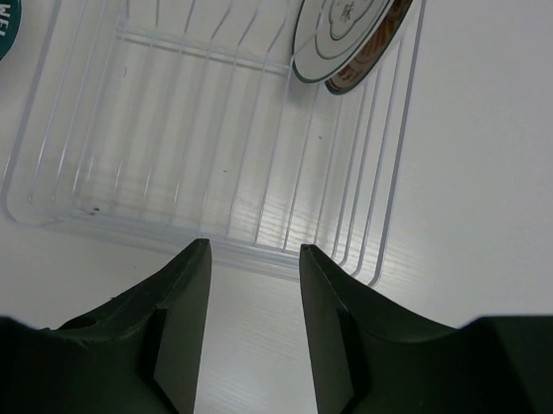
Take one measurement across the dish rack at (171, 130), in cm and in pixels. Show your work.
True size: about 40.9 cm
Edges: (37, 69), (403, 130)
Size in the image = sqrt((403 - 37)^2 + (130 - 69)^2) = 371 px
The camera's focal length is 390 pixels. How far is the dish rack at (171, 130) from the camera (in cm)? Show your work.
Distance = focal length * true size / size in the image = 390 * 40.9 / 371 = 43.0 cm
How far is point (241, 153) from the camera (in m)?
0.43
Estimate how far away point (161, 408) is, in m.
0.08
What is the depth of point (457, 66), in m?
0.45
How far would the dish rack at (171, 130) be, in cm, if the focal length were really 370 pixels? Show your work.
Distance = focal length * true size / size in the image = 370 * 40.9 / 371 = 40.8 cm
